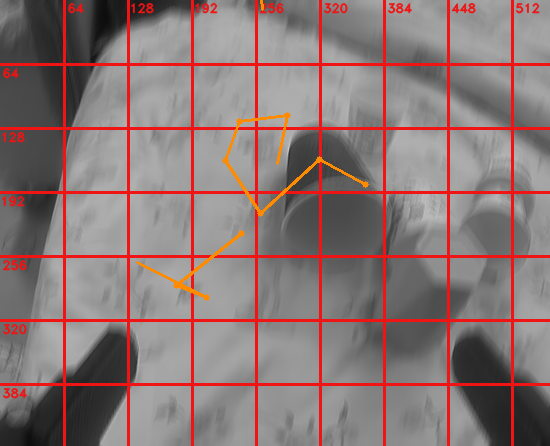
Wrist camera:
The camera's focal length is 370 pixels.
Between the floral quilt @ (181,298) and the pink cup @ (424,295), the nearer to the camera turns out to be the pink cup.
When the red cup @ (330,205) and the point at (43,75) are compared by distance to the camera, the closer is the red cup @ (330,205).
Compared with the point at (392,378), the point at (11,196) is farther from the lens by twenty-eight inches.
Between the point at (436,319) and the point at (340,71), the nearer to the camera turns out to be the point at (436,319).
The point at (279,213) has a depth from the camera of fourteen inches.
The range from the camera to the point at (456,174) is seventeen inches.
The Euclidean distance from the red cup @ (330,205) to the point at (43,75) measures twenty inches.
